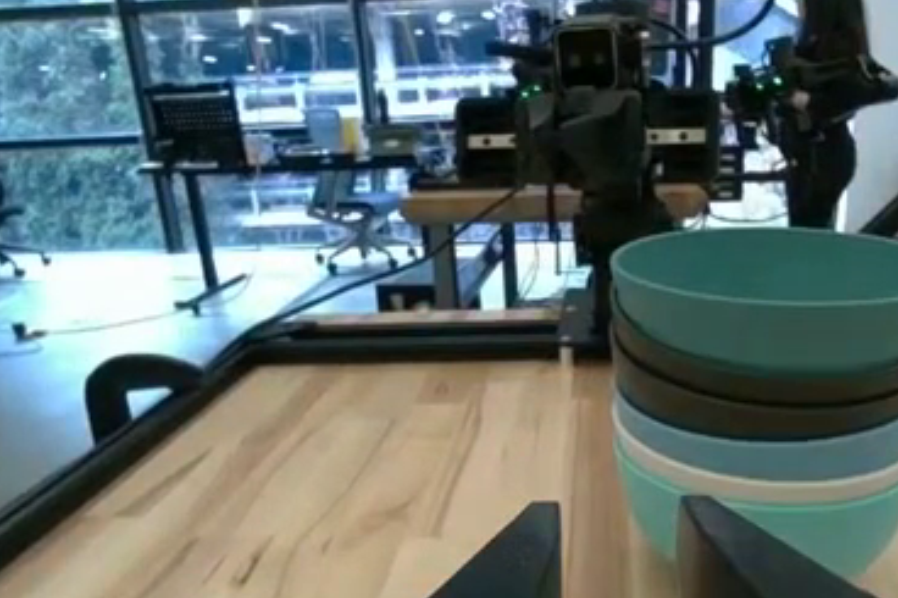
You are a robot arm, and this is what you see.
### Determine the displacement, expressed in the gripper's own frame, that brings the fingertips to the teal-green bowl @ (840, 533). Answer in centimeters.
11.4 cm right, 11.2 cm down and 19.5 cm forward.

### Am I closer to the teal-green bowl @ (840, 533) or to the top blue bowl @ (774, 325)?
The top blue bowl.

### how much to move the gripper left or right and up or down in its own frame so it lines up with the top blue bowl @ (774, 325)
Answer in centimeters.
7.6 cm right and 2.1 cm down.

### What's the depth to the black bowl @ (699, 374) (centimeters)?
Approx. 32.1 cm.

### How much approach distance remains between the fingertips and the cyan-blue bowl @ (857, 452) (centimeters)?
Approx. 19.6 cm.

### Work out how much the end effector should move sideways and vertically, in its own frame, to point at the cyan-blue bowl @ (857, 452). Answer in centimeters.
11.6 cm right and 7.5 cm down.

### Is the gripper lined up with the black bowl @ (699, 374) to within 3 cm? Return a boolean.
False

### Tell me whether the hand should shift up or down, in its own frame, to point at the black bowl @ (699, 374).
Down.

